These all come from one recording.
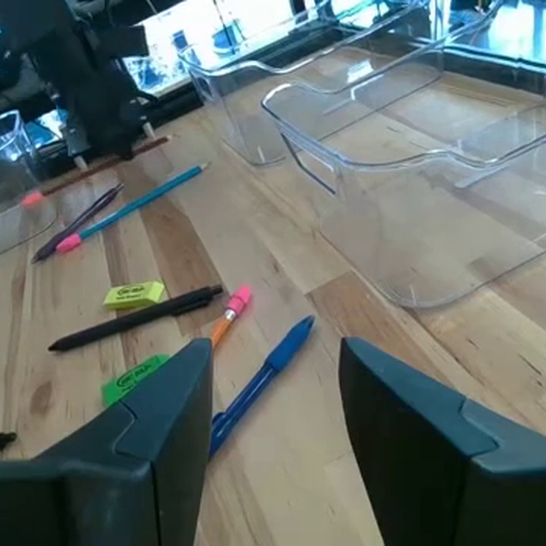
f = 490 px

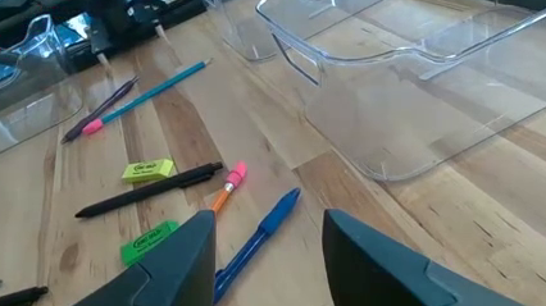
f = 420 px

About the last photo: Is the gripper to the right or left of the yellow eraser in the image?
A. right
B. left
A. right
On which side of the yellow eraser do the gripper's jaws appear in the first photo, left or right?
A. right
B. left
A. right
